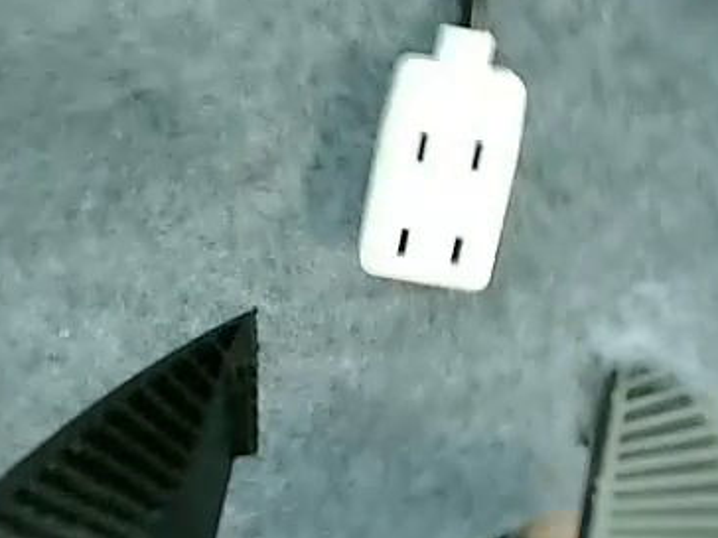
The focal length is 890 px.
Please tell me the depth of pixel column 8, row 310 as seen from the camera. Give it in centimetres.
Answer:
22.7cm.
What distance is the white outlet socket near column 442, row 174 from the camera at? Give it in centimetres.
Answer:
19.2cm.
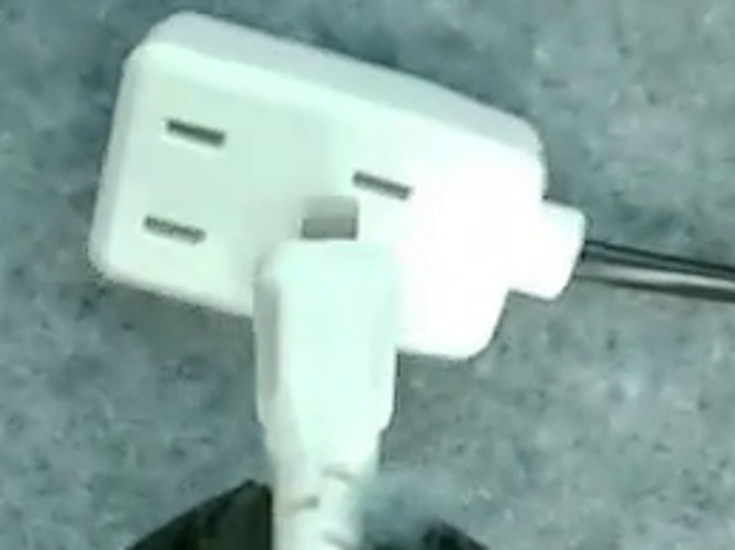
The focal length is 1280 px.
Please tell me the depth of the white outlet block near column 214, row 174 as seen from the camera. Give it in centimetres.
Answer:
14.4cm.
What distance is the white two-prong plug near column 324, row 330 from the camera at? Give it in centimetres.
Answer:
12.9cm.
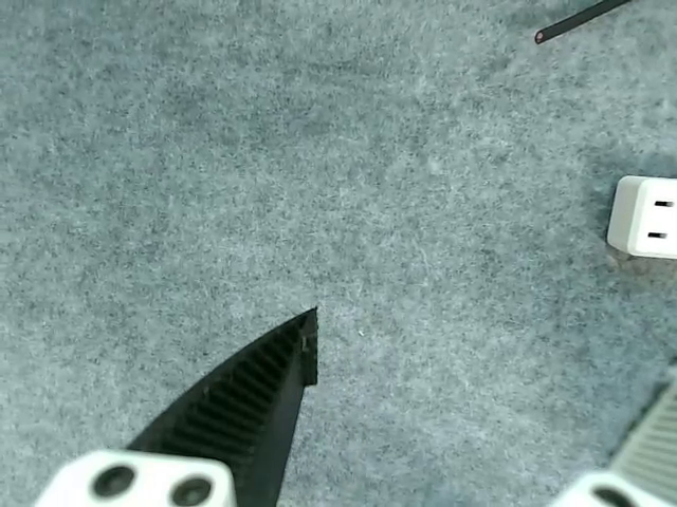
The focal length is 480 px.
Please tell me the depth of the outlet socket near column 645, row 216 as seen from the camera. Give it in centimetres.
Answer:
17.7cm.
What distance is pixel column 48, row 167 from the camera at? Give it in centimetres.
Answer:
23.2cm.
